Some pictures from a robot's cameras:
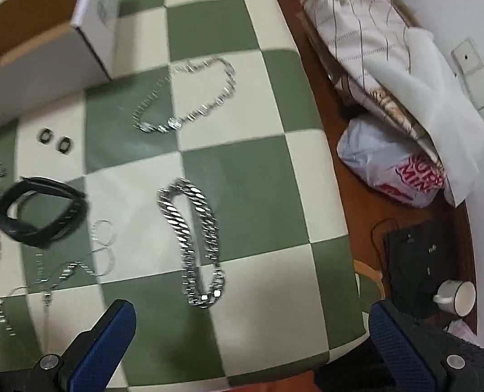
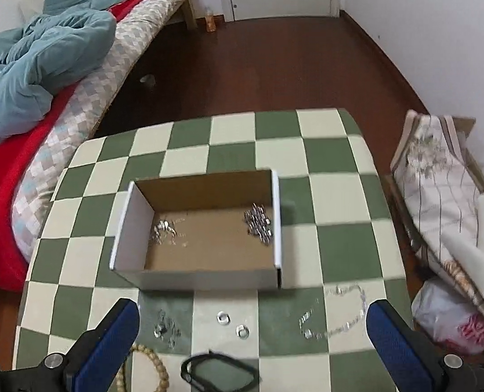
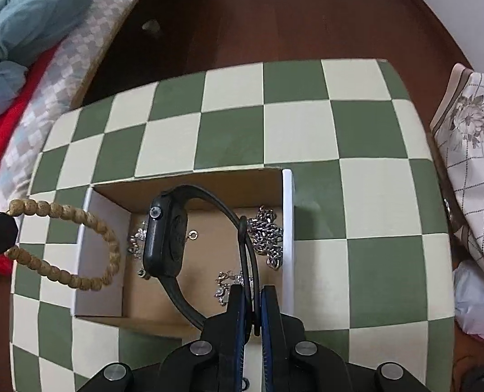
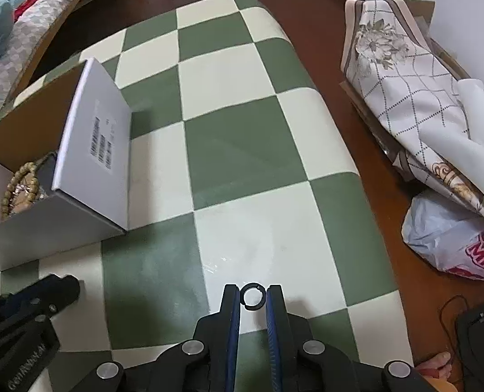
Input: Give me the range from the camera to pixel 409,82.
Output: 0.465 metres
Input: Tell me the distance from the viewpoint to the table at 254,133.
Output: 0.200 metres
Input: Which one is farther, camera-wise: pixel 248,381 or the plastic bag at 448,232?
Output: the plastic bag at 448,232
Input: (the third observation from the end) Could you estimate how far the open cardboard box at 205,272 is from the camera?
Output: 0.267 metres
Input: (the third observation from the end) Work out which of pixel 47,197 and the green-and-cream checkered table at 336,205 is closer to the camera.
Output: the green-and-cream checkered table at 336,205
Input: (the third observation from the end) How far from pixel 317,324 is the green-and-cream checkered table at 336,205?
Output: 0.163 metres
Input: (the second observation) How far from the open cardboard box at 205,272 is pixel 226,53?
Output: 1.710 metres
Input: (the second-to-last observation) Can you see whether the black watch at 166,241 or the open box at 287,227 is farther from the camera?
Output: the open box
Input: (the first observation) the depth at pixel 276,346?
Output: 0.174 metres
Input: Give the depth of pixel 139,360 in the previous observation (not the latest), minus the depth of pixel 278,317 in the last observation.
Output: 0.148 metres
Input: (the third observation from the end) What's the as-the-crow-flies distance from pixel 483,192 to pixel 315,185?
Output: 0.650 metres
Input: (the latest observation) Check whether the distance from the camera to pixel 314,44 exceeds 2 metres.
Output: no
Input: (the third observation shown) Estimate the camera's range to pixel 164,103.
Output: 0.357 metres
